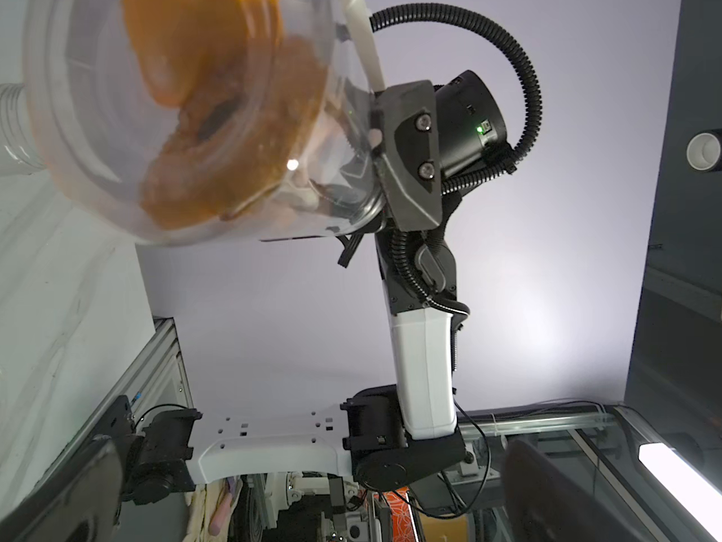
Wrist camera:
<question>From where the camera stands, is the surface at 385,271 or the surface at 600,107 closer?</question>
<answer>the surface at 385,271</answer>
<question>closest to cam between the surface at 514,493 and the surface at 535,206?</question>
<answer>the surface at 514,493</answer>
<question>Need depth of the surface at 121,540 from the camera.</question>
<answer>~0.537 meters</answer>
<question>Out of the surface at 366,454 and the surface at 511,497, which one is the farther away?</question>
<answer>the surface at 366,454</answer>
